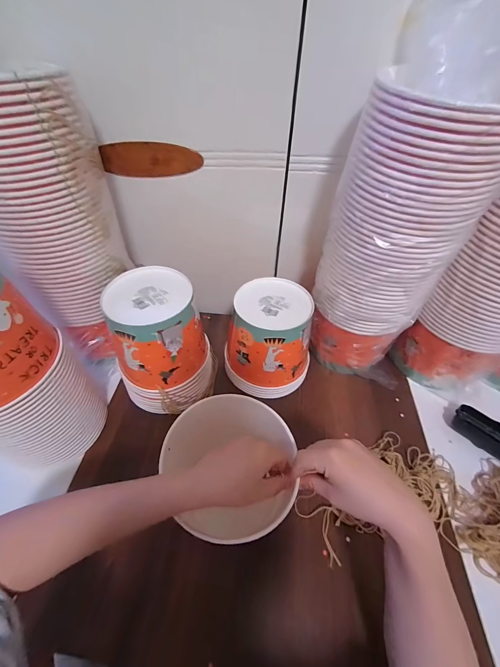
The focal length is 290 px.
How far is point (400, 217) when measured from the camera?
1.091ft

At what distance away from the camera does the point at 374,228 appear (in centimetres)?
35.1

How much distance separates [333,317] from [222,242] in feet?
1.053

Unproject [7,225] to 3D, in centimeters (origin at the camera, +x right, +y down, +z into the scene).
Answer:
(-29.8, -13.3, 34.1)

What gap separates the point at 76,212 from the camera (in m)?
0.372

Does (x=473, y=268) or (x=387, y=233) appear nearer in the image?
(x=387, y=233)

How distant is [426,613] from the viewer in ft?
0.817

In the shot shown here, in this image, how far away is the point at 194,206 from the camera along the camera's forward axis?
59.2 cm

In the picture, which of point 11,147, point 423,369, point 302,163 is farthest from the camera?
point 423,369

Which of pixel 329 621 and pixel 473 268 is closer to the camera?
pixel 329 621

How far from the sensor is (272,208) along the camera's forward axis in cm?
63.0

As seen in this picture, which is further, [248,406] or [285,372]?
[285,372]

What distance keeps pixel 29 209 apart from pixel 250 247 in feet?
1.392

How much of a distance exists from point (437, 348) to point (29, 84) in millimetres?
640

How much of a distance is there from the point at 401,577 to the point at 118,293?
45.6 centimetres

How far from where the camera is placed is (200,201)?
1.932 ft

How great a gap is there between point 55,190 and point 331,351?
0.485m

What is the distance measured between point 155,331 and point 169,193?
1.072 feet

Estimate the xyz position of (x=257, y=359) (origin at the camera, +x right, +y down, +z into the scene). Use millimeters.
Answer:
(11, 44, 476)

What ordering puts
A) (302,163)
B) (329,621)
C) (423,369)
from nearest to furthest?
(329,621) → (302,163) → (423,369)

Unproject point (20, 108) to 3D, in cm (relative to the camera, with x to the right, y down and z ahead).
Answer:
(-23.8, -23.2, 29.0)

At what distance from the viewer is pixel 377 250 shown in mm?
364

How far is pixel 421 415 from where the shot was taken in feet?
1.751
